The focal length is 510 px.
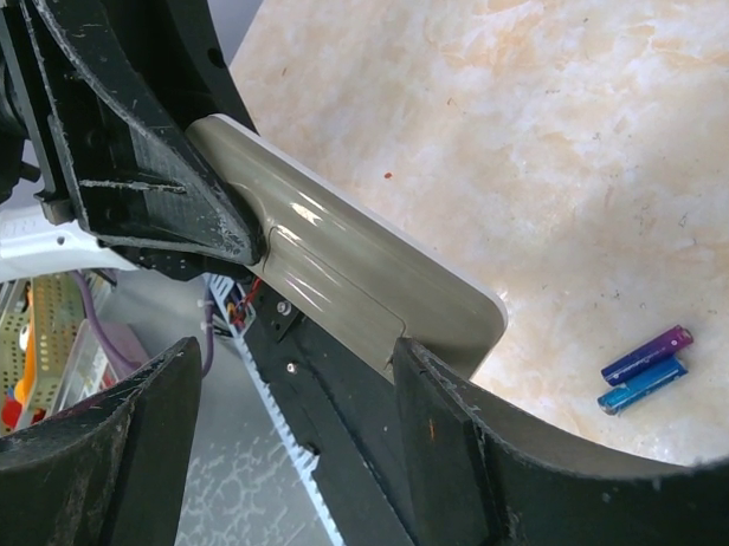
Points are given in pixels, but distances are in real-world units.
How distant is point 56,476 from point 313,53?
515mm

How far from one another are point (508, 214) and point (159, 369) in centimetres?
27.2

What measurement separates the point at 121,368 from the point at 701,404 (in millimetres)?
535

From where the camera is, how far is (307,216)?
0.161 metres

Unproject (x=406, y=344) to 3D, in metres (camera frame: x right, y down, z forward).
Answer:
(0.011, 0.019, 0.139)

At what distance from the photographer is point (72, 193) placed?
0.190 metres

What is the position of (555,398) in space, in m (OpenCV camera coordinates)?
(0.106, 0.071, 0.297)

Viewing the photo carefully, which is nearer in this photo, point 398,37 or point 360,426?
point 360,426

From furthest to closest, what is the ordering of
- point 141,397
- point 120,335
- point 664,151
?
point 120,335 > point 664,151 > point 141,397

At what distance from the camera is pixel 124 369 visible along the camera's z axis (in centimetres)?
56.5

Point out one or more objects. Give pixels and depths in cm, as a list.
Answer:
- batteries (647, 370): 26.4 cm
- battery cover (330, 286): 16.4 cm

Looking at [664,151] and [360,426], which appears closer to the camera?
[664,151]

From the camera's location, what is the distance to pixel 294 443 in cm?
42.3

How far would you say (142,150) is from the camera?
0.179m

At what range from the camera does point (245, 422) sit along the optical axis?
47.0cm

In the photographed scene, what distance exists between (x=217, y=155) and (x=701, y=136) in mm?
243

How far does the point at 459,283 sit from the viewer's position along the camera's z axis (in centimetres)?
14.8

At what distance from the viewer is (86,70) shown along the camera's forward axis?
16.0 cm
